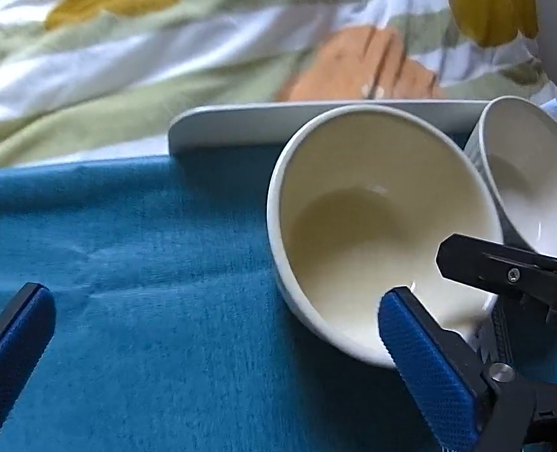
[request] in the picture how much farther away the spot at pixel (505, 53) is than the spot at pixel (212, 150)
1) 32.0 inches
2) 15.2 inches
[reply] 2
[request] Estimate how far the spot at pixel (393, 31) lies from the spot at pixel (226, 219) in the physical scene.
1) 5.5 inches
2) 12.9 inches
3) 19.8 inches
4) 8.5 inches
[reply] 3
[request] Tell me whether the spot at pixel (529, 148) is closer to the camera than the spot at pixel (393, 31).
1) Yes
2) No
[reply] 1
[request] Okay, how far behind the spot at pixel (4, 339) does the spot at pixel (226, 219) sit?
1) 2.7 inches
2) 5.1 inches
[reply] 2
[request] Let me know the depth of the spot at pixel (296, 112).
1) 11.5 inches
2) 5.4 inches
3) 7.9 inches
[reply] 3
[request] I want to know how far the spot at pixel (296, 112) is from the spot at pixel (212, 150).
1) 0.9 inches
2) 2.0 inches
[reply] 2
